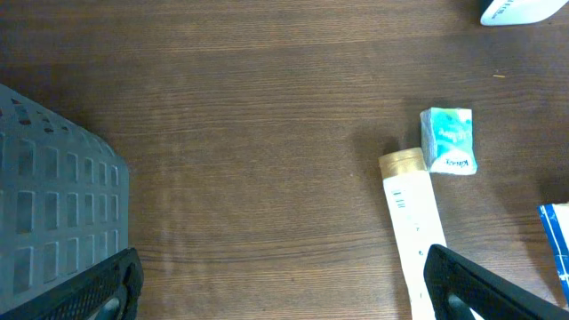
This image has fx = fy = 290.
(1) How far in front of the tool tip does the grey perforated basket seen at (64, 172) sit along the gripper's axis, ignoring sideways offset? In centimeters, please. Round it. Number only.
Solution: 12
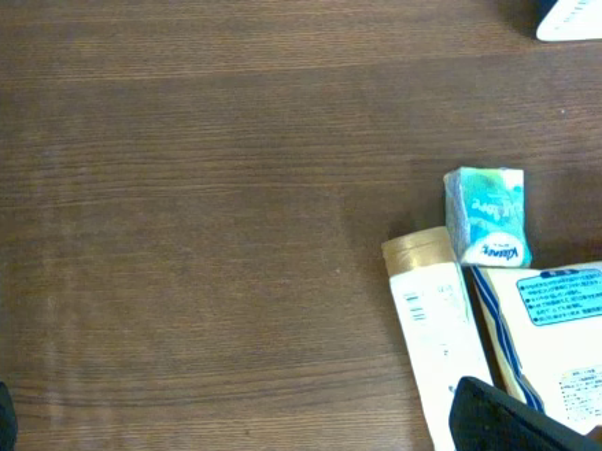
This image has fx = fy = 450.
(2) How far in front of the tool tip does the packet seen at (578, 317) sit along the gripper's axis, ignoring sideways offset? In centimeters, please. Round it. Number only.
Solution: 18
